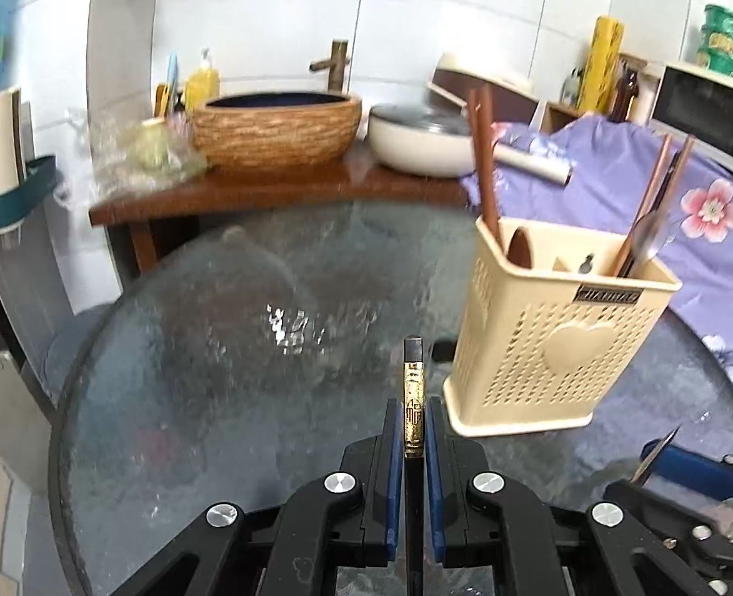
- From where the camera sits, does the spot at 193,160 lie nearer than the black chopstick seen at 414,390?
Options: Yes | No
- No
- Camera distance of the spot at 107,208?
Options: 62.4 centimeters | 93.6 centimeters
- 62.4 centimeters
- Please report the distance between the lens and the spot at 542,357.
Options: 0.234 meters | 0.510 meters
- 0.234 meters
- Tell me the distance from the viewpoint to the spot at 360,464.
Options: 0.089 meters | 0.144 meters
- 0.089 meters
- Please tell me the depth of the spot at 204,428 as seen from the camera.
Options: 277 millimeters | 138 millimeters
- 277 millimeters
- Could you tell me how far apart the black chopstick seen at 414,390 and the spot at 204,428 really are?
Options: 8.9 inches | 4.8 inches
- 8.9 inches
